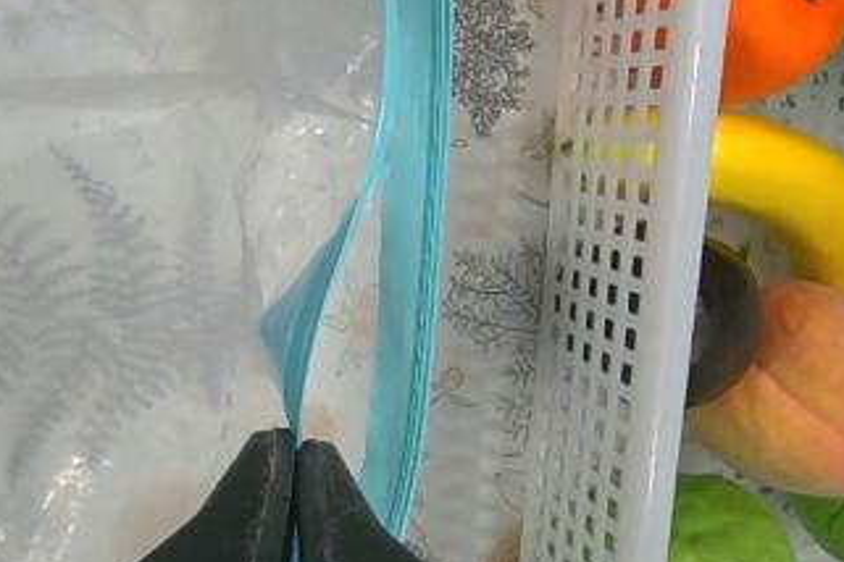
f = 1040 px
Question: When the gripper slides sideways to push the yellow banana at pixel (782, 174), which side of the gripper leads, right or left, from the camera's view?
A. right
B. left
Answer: A

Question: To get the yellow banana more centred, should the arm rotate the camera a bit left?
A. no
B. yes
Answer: A

